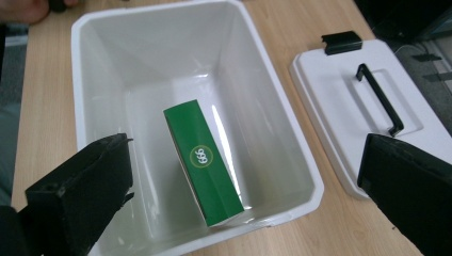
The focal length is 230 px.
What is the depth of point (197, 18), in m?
0.263
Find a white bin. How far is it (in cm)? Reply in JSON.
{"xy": [163, 56], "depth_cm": 30.1}
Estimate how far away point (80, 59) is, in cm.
21.6
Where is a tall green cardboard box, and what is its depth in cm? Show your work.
Position in the image: (216, 198)
Endpoints: (177, 105), (226, 220)
Size in pixels = sqrt((226 - 177)^2 + (220 - 105)^2) = 125 px
Real size ≈ 9.2 cm
Distance = focal length * real size / size in pixels = 230 * 9.2 / 125 = 16.9 cm
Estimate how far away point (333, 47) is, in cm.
36.6
